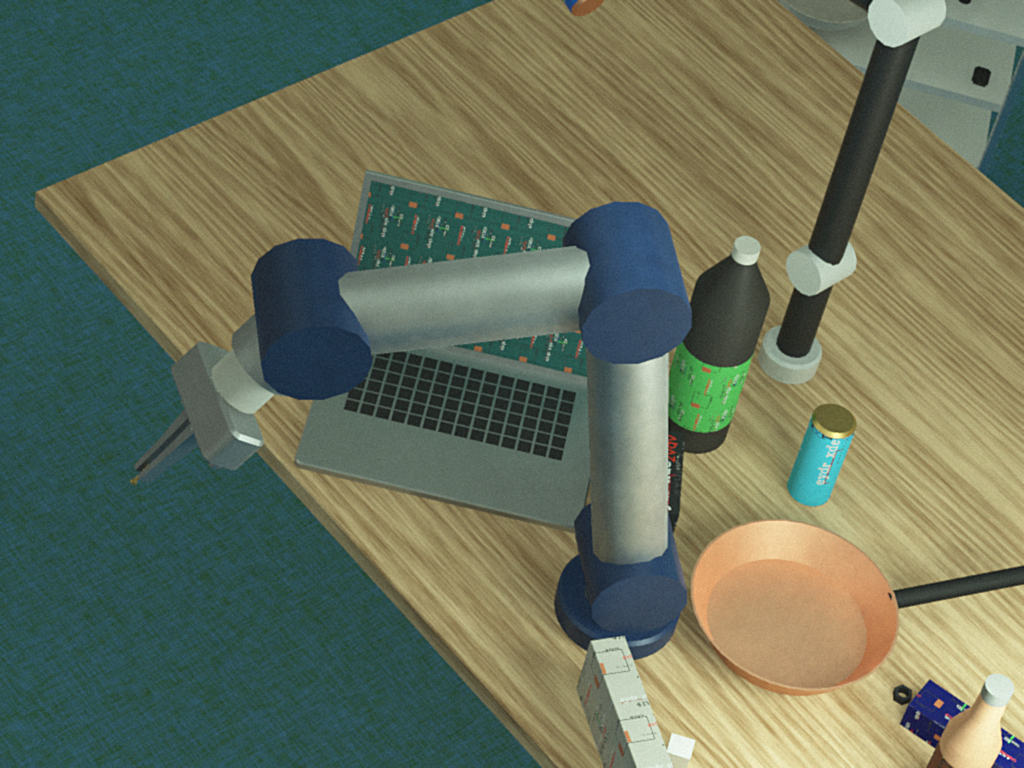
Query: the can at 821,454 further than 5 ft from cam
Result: Yes.
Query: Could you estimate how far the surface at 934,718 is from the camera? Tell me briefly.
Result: The z-distance from the camera to the surface at 934,718 is 9.2 ft.
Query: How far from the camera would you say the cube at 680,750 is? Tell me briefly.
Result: The cube at 680,750 appears at a camera distance of 8.9 ft.
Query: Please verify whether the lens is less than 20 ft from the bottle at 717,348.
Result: Yes.
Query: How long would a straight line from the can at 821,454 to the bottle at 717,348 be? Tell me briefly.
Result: A string stretched from the can at 821,454 to the bottle at 717,348 would measure 0.6 ft.
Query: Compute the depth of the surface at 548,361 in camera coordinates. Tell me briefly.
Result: The surface at 548,361 has a depth from the camera of 10.1 ft.
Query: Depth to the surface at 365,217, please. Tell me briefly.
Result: Seen from the camera, the surface at 365,217 lies at a depth of 9.9 ft.
